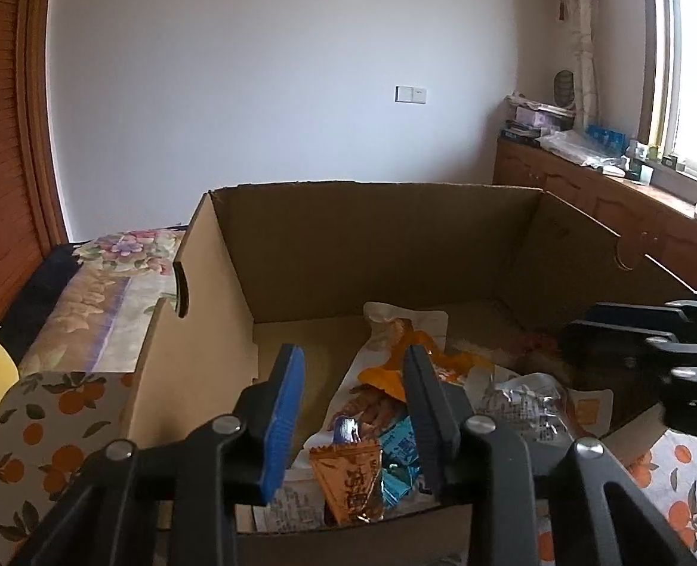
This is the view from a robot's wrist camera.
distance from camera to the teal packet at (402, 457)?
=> About 17.3 cm
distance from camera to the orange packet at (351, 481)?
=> About 15.5 cm
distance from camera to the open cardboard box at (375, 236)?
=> About 29.8 cm
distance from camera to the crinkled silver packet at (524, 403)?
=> About 17.5 cm
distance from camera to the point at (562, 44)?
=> About 160.0 cm
